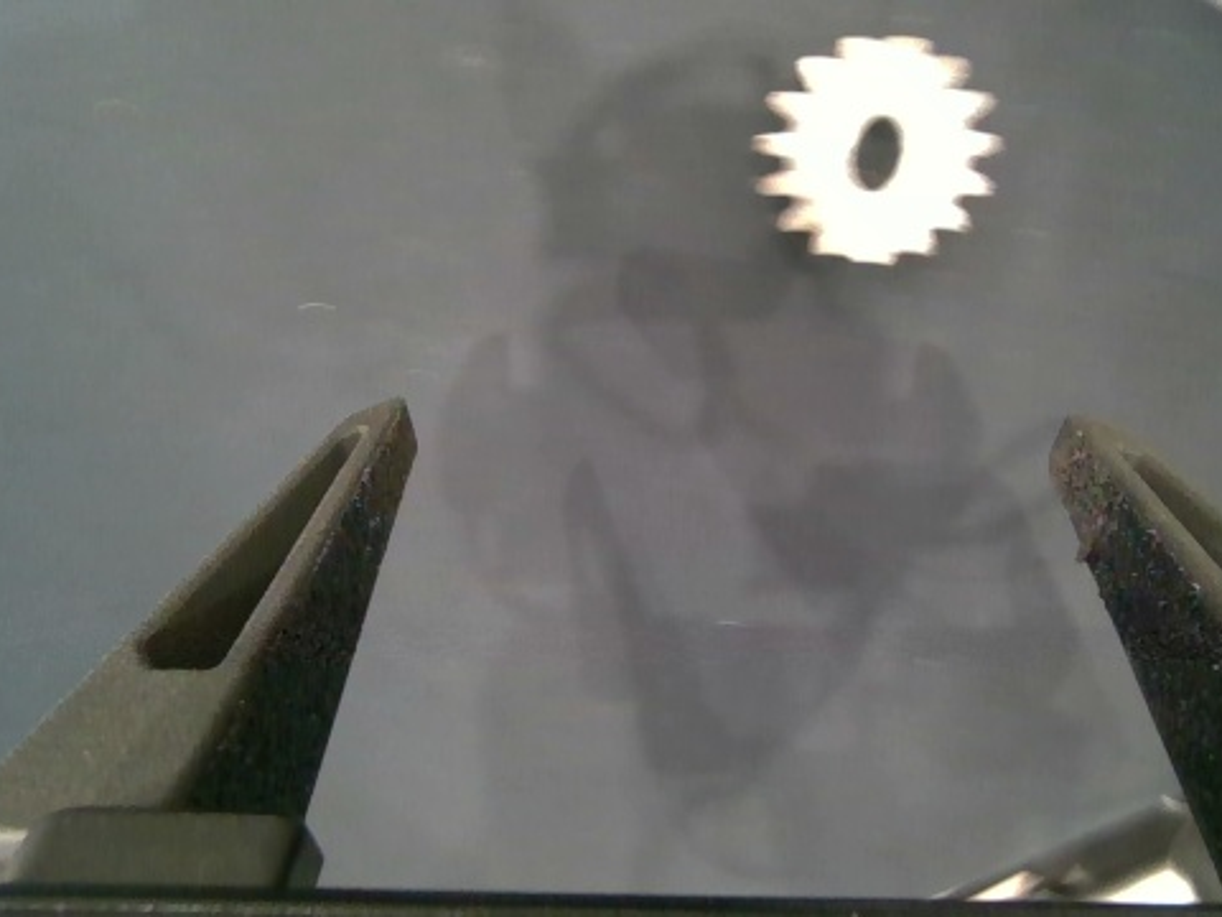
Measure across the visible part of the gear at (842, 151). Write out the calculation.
Real size ≈ 4.6 cm
Edges: (759, 151), (994, 151)
Size in pixels = 994 - 759 = 235 px
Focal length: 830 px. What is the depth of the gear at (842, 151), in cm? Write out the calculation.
Distance = focal length · real size / size in pixels = 830 · 4.6 / 235 = 16.2 cm
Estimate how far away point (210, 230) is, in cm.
18.8
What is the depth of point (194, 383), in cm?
20.0
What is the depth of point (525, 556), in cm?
21.9
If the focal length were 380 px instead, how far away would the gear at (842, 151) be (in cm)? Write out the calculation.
Distance = focal length · real size / size in pixels = 380 · 4.6 / 235 = 7.4 cm
